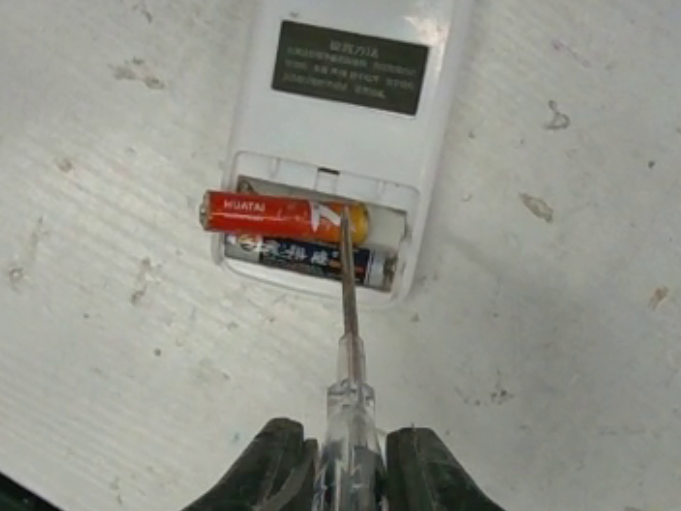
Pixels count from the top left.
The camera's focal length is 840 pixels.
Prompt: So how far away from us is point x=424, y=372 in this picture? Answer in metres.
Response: 0.241 m

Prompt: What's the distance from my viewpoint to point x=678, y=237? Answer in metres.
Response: 0.229 m

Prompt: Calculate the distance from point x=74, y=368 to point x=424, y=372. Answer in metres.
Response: 0.105 m

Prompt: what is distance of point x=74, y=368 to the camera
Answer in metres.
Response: 0.252 m

